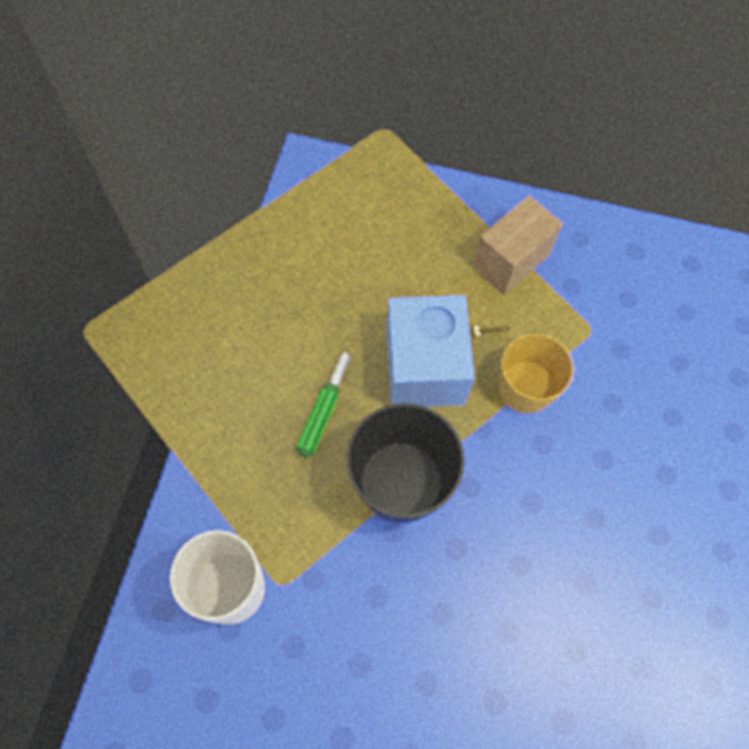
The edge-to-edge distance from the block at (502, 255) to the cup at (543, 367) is 7.1 cm.
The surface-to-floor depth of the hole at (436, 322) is 0.8 cm.
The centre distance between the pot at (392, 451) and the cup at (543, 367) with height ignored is 15.6 cm.
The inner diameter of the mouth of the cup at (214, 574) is 6.5 cm.
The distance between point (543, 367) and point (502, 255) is 11.7 cm.
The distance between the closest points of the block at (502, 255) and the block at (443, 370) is 6.0 cm.
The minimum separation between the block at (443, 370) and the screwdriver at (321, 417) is 3.7 cm.
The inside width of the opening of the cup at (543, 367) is 6.3 cm.
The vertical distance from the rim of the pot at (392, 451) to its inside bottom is 7.4 cm.
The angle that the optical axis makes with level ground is 68 deg.
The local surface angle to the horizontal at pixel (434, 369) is 0 deg.
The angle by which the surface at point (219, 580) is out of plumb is 90 deg.
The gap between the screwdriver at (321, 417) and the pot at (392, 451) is 4.5 cm.
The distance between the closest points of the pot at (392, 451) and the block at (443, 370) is 2.6 cm.
